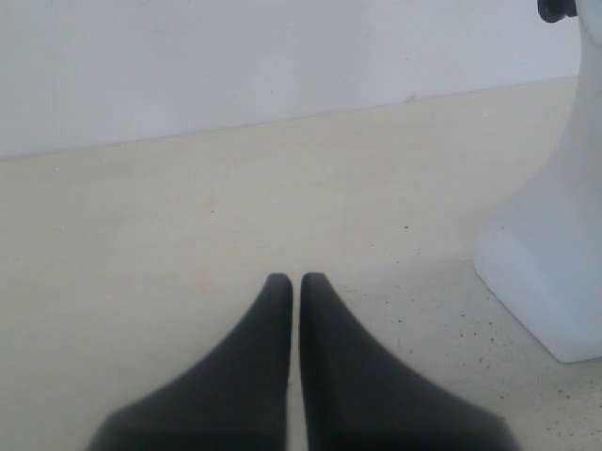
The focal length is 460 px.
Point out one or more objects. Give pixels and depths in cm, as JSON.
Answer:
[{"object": "worktop", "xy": [142, 244], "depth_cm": 46.0}]

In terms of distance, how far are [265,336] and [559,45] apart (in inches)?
32.57

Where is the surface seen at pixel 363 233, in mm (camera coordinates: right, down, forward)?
(63, 28, 452)

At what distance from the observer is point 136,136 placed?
2.181 ft

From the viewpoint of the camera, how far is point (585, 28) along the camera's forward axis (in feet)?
0.836

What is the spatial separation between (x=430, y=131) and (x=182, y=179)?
33.9 cm

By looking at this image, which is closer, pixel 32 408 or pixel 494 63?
pixel 32 408

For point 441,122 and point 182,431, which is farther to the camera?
point 441,122

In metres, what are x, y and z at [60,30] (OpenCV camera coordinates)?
(-0.290, -0.212, 0.569)

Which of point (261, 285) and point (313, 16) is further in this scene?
point (313, 16)

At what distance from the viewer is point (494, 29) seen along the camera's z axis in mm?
700

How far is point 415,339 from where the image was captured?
1.120 feet

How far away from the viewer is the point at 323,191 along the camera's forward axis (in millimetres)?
523

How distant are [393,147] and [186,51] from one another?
300 millimetres

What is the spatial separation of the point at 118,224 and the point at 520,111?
564 millimetres

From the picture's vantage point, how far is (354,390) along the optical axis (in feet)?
0.203

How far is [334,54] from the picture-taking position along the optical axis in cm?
66.4

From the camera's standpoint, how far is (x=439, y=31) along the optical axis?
0.681 meters
